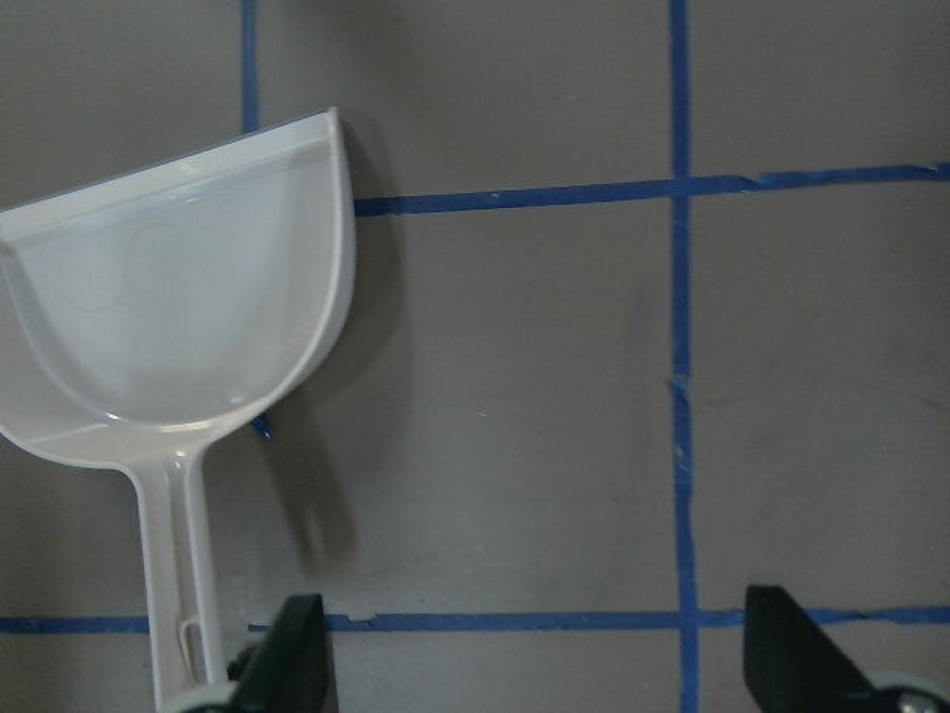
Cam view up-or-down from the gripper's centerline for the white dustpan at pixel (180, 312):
up
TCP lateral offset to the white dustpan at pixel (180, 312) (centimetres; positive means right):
-19.4
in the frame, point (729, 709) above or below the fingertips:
below
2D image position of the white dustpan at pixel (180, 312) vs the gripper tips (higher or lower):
higher
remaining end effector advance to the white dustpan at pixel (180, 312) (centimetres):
26.7
